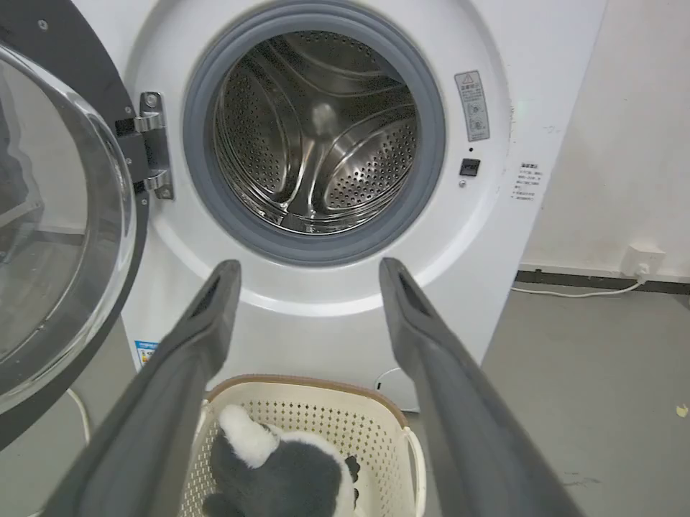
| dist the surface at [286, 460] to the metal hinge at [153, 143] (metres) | 0.46 |
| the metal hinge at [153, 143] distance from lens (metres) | 0.44 |
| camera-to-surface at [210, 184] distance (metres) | 0.47 |
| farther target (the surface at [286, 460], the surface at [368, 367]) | surface at [368, 367] |
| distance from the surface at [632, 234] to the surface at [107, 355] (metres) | 1.45 |
